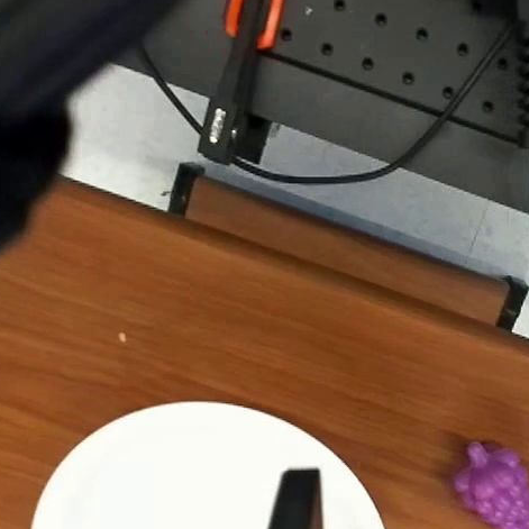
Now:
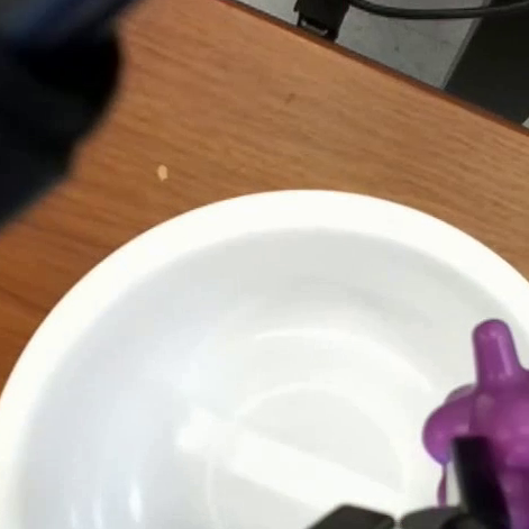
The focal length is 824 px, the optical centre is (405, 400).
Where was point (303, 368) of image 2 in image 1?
[221, 458]
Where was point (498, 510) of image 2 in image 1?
on the gripper
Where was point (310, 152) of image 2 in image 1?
[215, 319]
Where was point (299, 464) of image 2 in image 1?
[225, 511]
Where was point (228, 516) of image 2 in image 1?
out of view
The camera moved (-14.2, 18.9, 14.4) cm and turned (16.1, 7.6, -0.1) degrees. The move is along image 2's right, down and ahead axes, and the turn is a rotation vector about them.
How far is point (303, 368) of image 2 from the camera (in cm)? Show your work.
In image 1: (221, 458)
Lens distortion: small
Without the rotation = (221, 458) rotated by (-16.1, -7.6, 0.1) degrees = (85, 710)
Parallax in y = 710 - 368 = 342 px
Pixels from centre = 710 - 400 = 310 px
Depth = (focal length · move down - pixels from centre · move ahead) / parallax = (824 · 18.9 - 310 · 14.4) / 342 = (15573.6 - 4464) / 342 = 11109.6 / 342 = 32.5 cm
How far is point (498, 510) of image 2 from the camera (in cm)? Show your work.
In image 1: it moves with the camera, so can't triangulate
Estimated depth ≈ 13.5 cm
